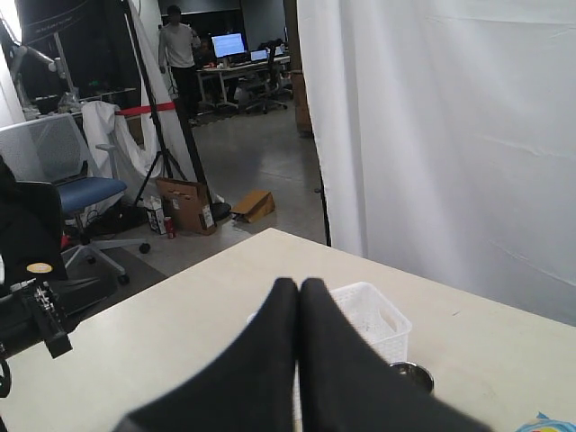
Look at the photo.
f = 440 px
How distant is the office chair at <64, 171> from the basket at <373, 319>?
a) 2.58 m b) 4.09 m c) 6.49 m d) 10.29 m
a
Let me know the depth of the office chair at <64, 171>.
a) 2.79 m b) 4.35 m
a
As seen in the photo, which lies farther from the camera: the spot at pixel <104, 255> or the basket at <373, 319>?
a) the basket at <373, 319> b) the spot at pixel <104, 255>
b
